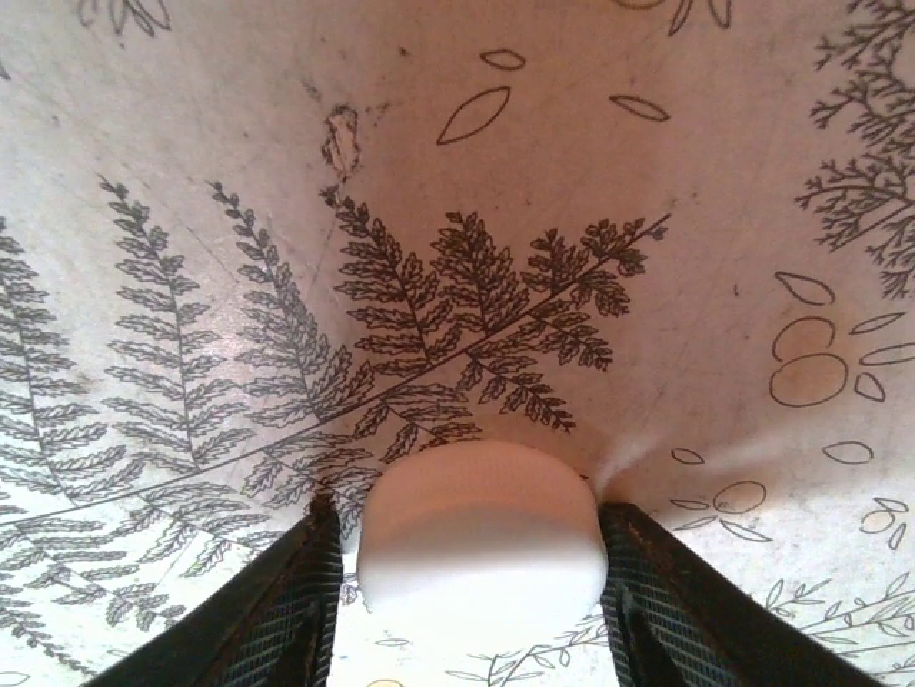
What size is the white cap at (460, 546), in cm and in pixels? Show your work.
Actual span ≈ 3.7 cm
Edge pixels: (360, 546), (602, 546)
Span in the image = 602 - 360 = 242 px
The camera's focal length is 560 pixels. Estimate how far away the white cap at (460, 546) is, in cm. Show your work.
Depth = focal length × actual span / span in the image = 560 × 3.7 / 242 = 8.6 cm
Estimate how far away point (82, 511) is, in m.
0.093
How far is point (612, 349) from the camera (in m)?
0.076
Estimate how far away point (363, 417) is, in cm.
8.2
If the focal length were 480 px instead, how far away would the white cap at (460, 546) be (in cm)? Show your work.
Depth = focal length × actual span / span in the image = 480 × 3.7 / 242 = 7.3 cm
